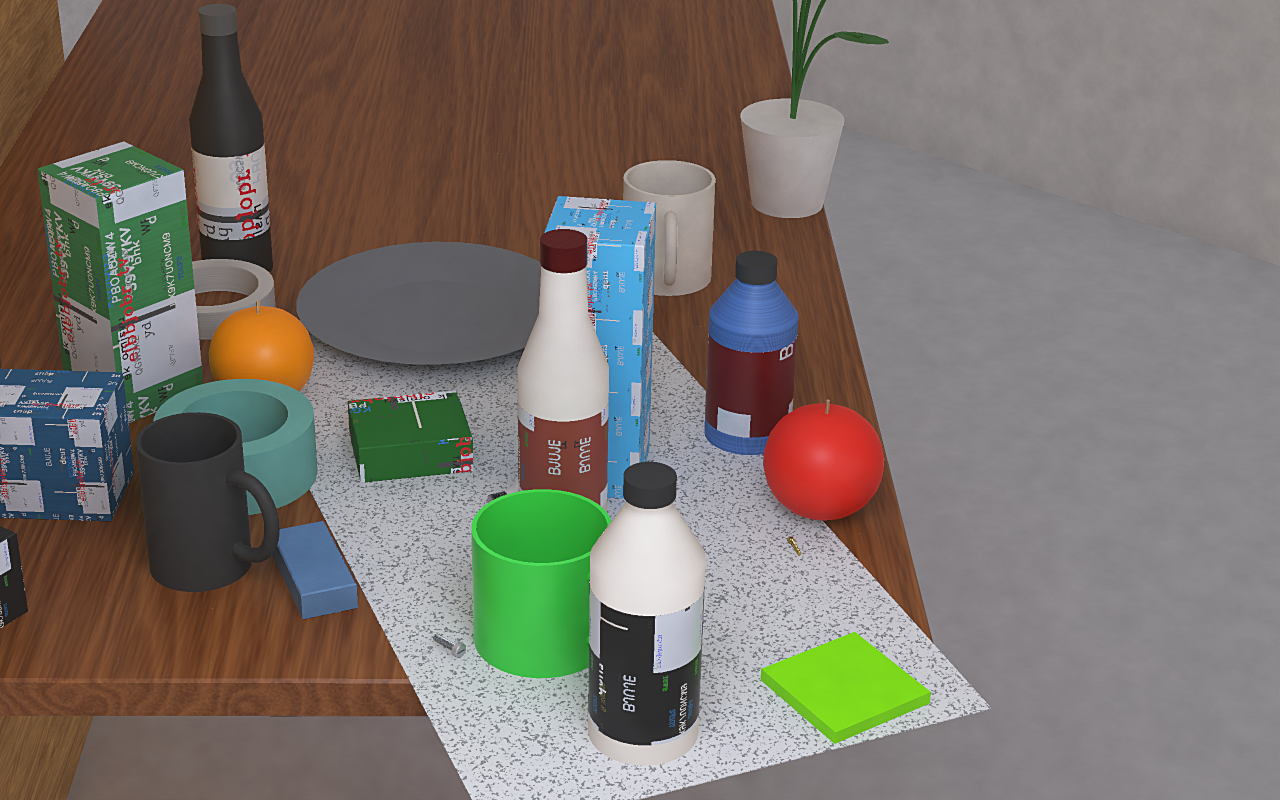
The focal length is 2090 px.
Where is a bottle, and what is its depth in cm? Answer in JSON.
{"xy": [228, 149], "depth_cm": 172.0}
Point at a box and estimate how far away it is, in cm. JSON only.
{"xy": [123, 271], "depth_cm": 151.3}
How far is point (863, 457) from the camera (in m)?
1.431
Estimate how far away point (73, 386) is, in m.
1.447
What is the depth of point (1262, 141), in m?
4.001
